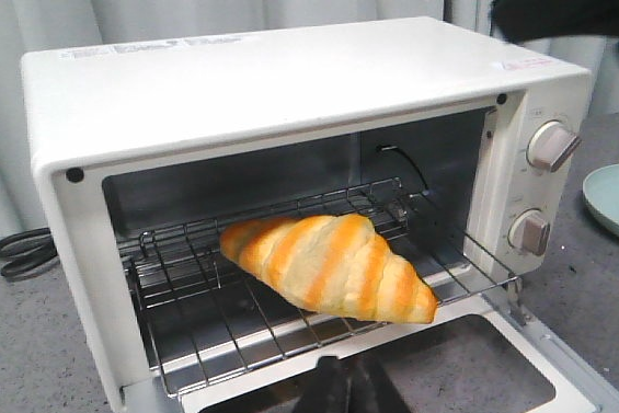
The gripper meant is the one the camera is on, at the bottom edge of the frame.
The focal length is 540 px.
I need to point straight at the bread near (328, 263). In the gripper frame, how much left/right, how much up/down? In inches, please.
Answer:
Move 0.4 in to the left and 2.2 in down.
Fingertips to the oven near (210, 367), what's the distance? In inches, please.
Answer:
Distance is 10.4 in.
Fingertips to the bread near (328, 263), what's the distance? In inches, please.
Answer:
Distance is 8.5 in.
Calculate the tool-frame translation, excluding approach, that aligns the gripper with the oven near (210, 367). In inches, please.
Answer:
Aligning the claw with the oven near (210, 367) in gripper coordinates takes 3.5 in to the left and 5.2 in down.
